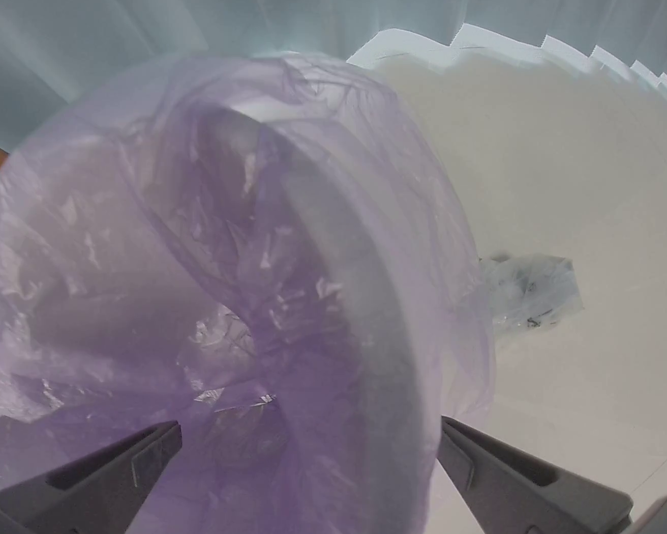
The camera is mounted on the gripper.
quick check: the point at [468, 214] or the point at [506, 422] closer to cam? The point at [506, 422]
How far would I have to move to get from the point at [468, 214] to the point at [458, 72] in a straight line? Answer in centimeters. Around 31.5cm
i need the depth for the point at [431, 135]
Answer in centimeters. Around 35.9cm
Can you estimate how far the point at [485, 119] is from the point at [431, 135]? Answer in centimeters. Around 10.8cm
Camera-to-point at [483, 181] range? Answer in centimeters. Around 32.8cm
